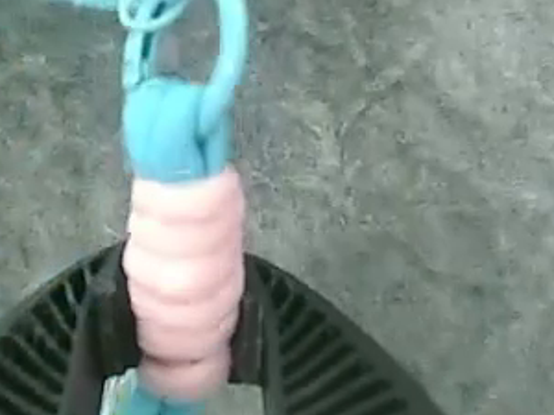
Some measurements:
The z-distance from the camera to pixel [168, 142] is 110 mm.
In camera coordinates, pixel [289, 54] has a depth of 222 mm.
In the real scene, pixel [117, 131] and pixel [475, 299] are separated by 104 mm, point to point.
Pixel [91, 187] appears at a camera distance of 212 mm.
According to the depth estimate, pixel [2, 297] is 208 mm from the camera.
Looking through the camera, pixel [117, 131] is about 214 mm away.
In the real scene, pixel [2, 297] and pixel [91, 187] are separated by 35 mm, point to point.
